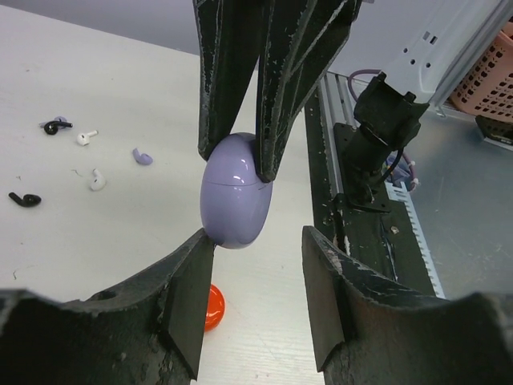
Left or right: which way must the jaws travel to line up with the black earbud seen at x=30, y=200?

left

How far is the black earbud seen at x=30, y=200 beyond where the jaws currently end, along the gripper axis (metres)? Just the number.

0.127

